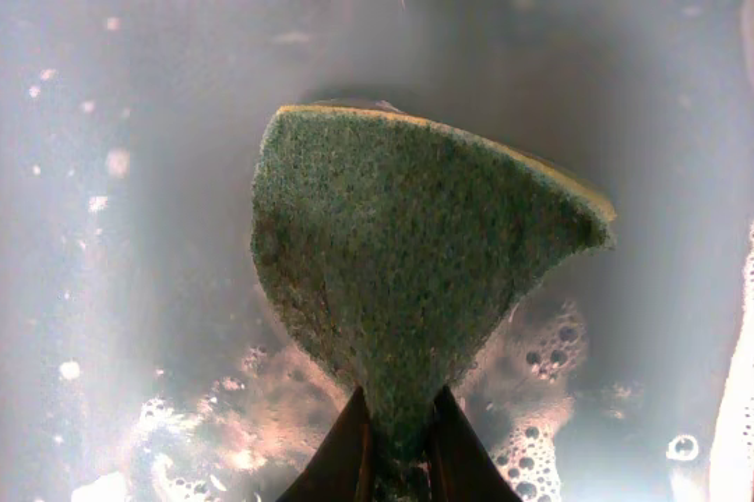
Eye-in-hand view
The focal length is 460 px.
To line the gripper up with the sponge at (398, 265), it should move 0.0 cm to the right and 3.3 cm up.
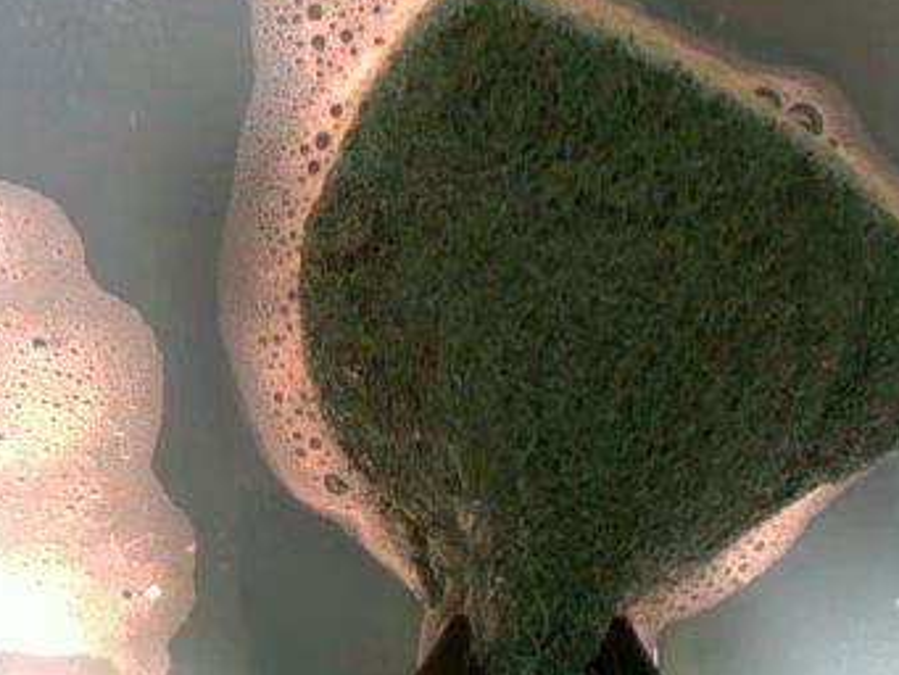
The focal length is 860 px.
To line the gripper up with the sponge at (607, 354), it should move 0.8 cm to the right and 3.7 cm up.
